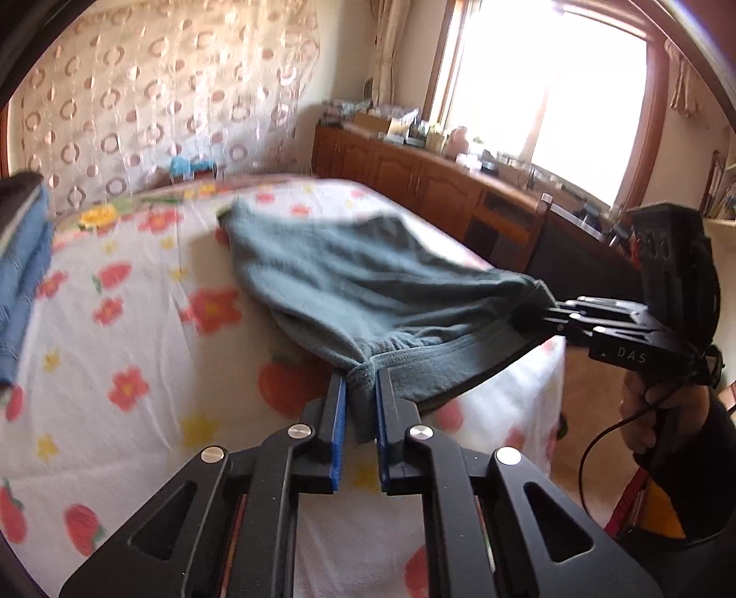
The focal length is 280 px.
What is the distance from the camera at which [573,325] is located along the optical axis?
145 millimetres

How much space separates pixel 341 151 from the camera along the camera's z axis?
1779 millimetres

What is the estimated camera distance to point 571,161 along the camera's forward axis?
3.626ft

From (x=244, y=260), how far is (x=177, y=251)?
0.101 m

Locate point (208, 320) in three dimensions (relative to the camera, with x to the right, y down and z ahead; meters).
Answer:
(-0.125, 0.008, 0.209)

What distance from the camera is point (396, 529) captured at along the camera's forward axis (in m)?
0.124

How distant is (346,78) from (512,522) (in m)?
2.517

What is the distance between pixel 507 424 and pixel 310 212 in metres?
0.355

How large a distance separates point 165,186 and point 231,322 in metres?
1.932

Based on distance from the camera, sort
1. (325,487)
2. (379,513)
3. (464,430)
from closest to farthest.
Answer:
(325,487) < (379,513) < (464,430)

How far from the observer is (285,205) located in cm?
39.0

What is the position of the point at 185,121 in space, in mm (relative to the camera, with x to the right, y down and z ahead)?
(-1140, -1230, 1272)

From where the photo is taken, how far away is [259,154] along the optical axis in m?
1.747

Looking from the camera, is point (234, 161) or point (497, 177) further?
point (234, 161)

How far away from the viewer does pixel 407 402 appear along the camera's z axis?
0.307ft

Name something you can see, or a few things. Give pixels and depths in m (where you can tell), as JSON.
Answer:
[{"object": "flowered white bedsheet", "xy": [138, 322], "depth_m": 0.187}, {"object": "grey-blue fleece pants", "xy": [349, 275]}]

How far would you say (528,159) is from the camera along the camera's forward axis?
130.2 centimetres

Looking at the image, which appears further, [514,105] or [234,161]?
[234,161]
